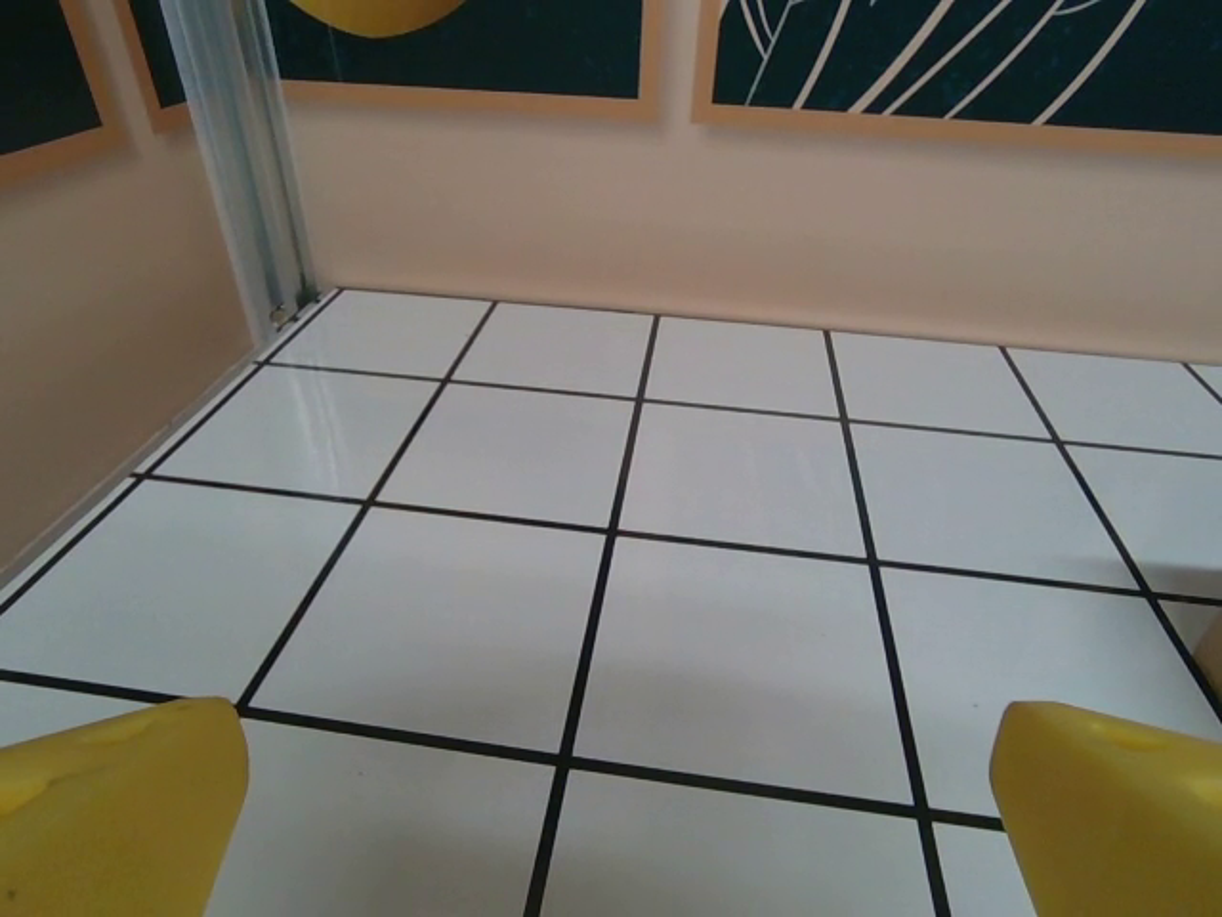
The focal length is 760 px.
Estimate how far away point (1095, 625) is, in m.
0.261
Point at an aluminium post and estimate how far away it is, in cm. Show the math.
Location: (251, 172)
Opposite edges: (206, 176), (291, 154)
Span in the image = √((291 − 206)² + (176 − 154)²) = 88 px
True span ≈ 5.2 cm
Depth = focal length × true span / span in the image = 760 × 5.2 / 88 = 44.9 cm
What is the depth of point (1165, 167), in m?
0.407
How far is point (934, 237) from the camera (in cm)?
44.5
